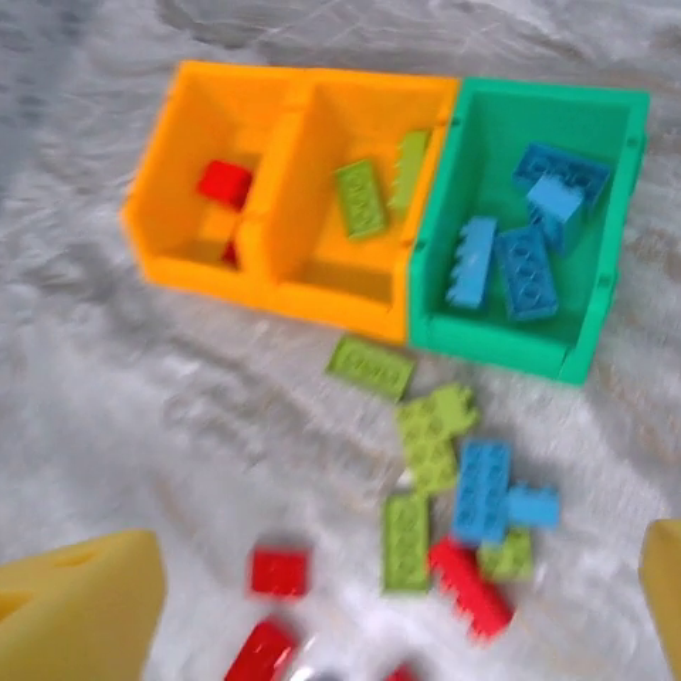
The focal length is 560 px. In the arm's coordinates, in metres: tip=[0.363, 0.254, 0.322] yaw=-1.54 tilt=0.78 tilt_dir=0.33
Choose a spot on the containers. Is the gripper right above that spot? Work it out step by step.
Containers: at (501, 345)
Spot straight below the gripper: (526, 517)
Error right in the image ≈ -0.006 m
Error up in the image ≈ 0.107 m
Image right, in the arm's axes = (cos(yaw), sin(yaw)) = (cos(-1.54), sin(-1.54)) = (0.031, -1.000)
Image up, in the arm's axes = (-sin(yaw), cos(yaw)) = (1.000, 0.031)
Move = error right × image right + error up × image up = -0.006 × (0.031, -1.000) + 0.107 × (1.000, 0.031) = (0.107, 0.009) m
New position = tip + move = (0.363, 0.254) + (0.107, 0.009) = (0.470, 0.263) m
Length of the move = √(0.107² + 0.009²) = 0.107 m
Lined up (within 0.02 m)? 0.107 ≥ 0.02, so no
